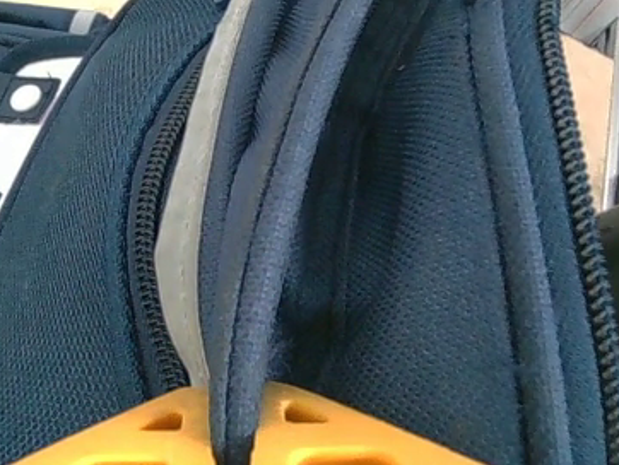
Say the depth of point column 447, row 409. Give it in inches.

3.4 in, roughly.

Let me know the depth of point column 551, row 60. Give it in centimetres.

It's 9.8 cm away.

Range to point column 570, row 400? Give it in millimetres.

About 85 mm.

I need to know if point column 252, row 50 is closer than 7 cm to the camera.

no

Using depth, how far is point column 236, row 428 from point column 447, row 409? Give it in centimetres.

Just about 2.7 cm.

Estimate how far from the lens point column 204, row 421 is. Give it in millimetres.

I'd say 80 mm.

